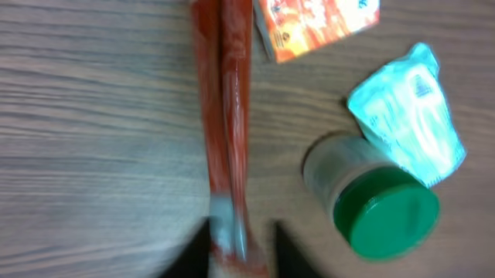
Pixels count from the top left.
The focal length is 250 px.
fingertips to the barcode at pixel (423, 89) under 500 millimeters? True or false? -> True
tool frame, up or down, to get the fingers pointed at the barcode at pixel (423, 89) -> To aim directly at the barcode at pixel (423, 89), the end effector must shift, in its own frame, up.
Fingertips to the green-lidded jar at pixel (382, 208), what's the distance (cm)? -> Measured from the fingertips, the green-lidded jar at pixel (382, 208) is 10.7 centimeters away.
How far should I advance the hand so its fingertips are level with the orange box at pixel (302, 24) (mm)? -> Moving straight along its axis, the tool tip reaches the level of the orange box at pixel (302, 24) after 99 millimeters.
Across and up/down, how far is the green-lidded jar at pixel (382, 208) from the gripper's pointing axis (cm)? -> Aligning the claw with the green-lidded jar at pixel (382, 208) in the gripper's own frame takes 8.6 centimeters to the right and 3.4 centimeters down.
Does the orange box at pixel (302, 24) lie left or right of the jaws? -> The orange box at pixel (302, 24) is positioned to the gripper's right.
